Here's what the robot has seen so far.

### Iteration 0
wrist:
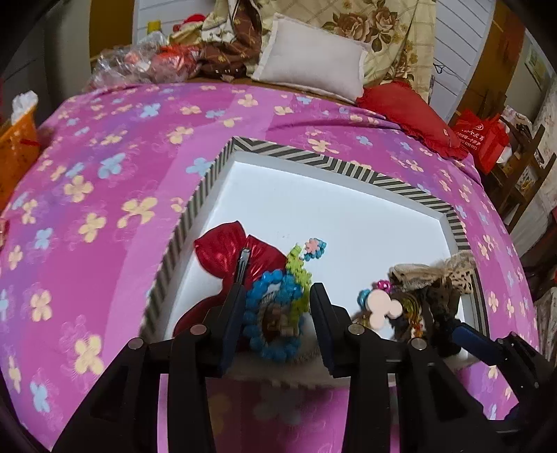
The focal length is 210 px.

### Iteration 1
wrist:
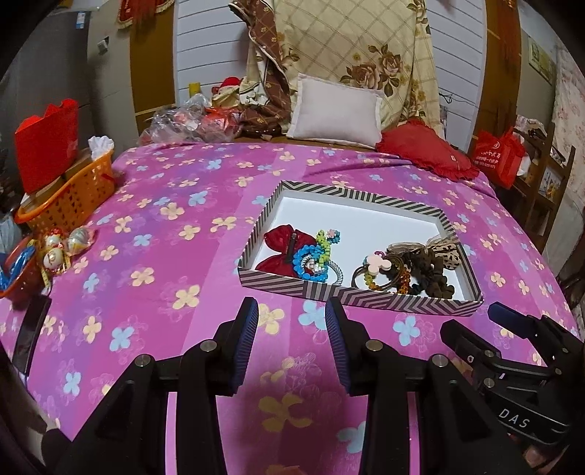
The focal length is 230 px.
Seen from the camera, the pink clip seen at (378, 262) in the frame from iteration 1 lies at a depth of 288 millimeters.
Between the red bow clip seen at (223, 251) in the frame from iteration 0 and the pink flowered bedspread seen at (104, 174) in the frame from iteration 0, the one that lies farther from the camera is the pink flowered bedspread.
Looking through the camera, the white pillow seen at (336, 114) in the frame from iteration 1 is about 819 millimeters away.
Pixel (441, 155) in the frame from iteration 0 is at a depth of 459 millimeters.
